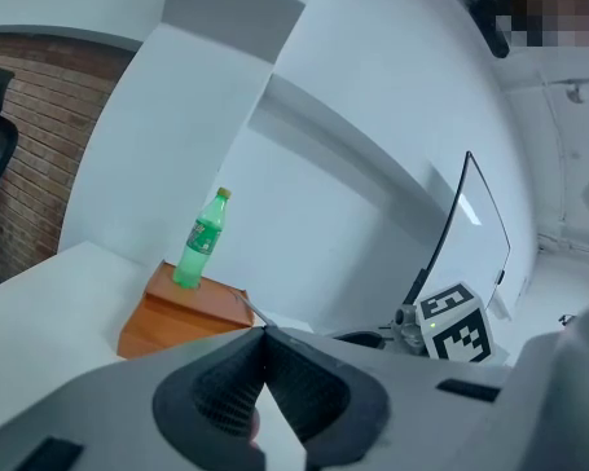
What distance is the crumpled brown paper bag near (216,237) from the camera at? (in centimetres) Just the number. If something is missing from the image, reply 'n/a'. n/a
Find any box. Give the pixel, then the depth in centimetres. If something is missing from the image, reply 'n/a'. (180,313), 35.1 centimeters
